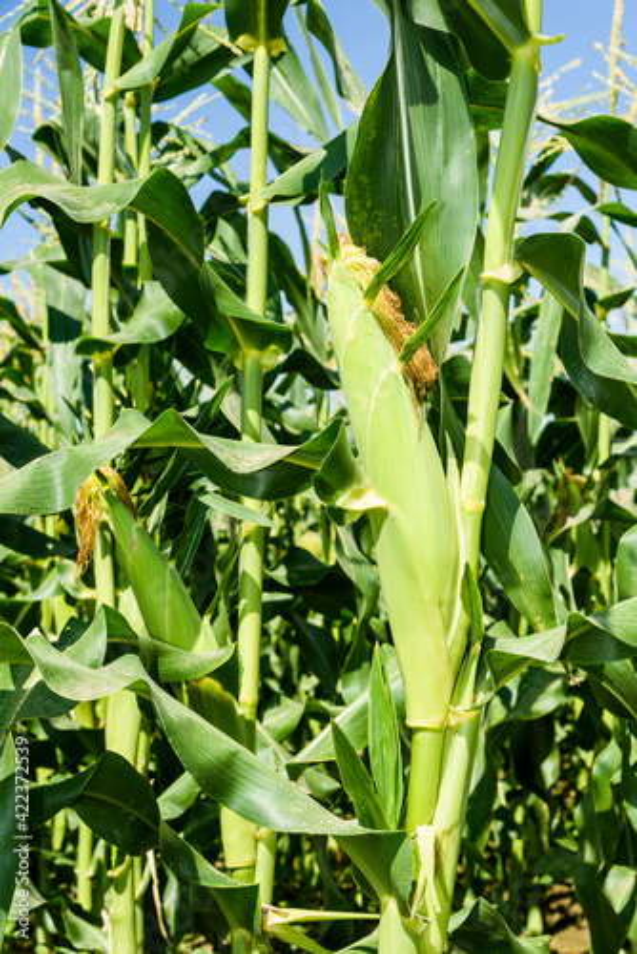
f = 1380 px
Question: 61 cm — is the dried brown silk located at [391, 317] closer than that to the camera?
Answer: no

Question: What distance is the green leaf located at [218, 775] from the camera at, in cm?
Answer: 73.5 cm

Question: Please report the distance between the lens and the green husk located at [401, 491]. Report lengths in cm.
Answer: 73.0 cm

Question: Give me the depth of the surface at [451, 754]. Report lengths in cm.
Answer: 73.9 cm

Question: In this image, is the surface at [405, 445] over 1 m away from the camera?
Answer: no

